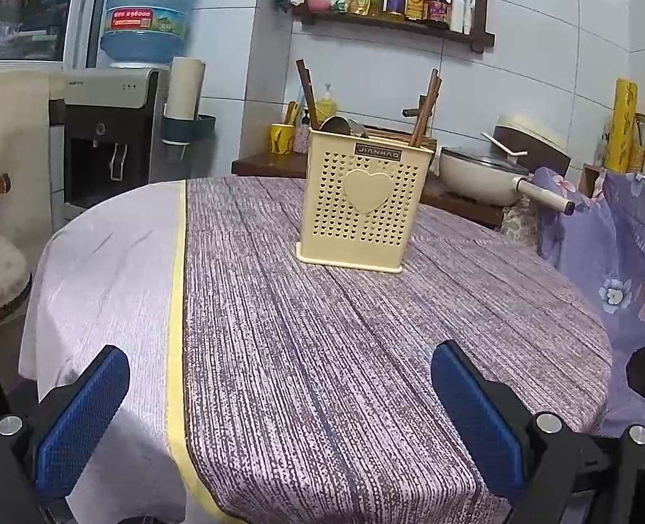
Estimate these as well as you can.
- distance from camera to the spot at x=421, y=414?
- approx. 0.239 metres
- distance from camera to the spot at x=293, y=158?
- approx. 1.199 metres
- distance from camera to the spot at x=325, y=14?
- approx. 1.157 metres
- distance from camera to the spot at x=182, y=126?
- approx. 0.871 metres
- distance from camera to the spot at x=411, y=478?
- approx. 0.187 metres
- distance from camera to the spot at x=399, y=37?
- approx. 1.218 metres
